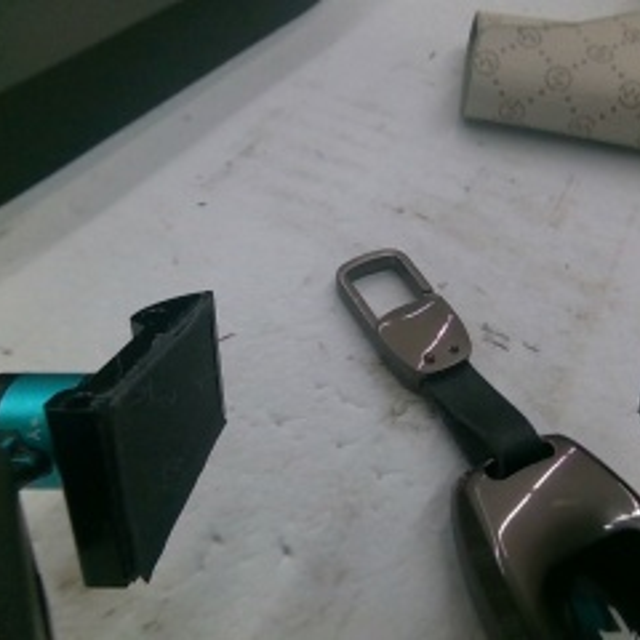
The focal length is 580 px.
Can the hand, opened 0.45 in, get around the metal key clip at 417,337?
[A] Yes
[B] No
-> [B] No
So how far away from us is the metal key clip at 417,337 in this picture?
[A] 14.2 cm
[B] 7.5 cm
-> [A] 14.2 cm
